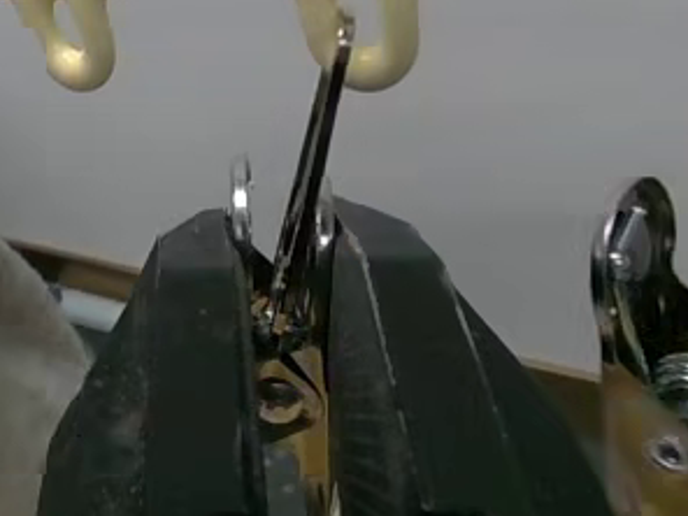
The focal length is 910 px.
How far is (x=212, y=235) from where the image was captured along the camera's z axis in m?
0.09

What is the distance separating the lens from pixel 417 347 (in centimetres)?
7.5

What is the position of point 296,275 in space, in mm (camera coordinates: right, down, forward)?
(-5, 2, 99)

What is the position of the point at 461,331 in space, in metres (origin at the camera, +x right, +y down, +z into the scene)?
(0.009, 0.006, 0.078)

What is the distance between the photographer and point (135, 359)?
0.07 metres

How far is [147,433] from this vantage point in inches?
2.60

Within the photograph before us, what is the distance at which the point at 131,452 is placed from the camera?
0.07 meters

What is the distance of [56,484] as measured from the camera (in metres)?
0.07

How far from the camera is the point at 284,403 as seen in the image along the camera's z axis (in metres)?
0.11

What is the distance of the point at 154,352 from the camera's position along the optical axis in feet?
0.24

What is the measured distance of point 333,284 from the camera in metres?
0.09

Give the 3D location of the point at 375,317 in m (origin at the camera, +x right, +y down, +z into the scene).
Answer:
(0.002, 0.005, 0.079)
